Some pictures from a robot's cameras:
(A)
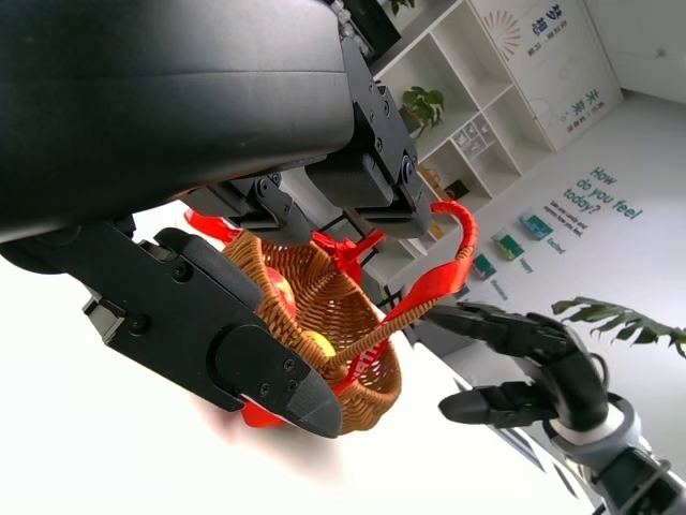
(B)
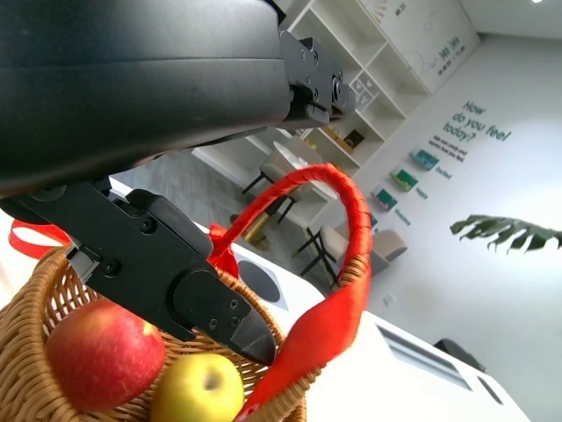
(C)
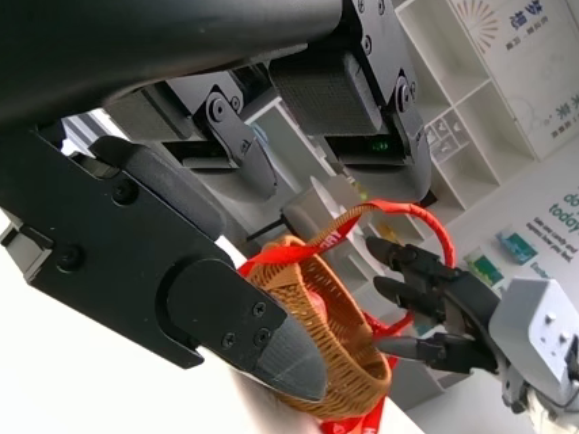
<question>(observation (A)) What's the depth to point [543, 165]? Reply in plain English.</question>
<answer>Depth: 3.90 meters.</answer>
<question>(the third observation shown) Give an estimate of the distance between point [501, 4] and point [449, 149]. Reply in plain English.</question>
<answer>~1.13 meters</answer>
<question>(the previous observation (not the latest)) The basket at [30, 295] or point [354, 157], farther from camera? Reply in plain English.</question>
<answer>It would be point [354, 157].</answer>
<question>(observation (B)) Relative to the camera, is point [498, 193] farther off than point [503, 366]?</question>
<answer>Yep.</answer>
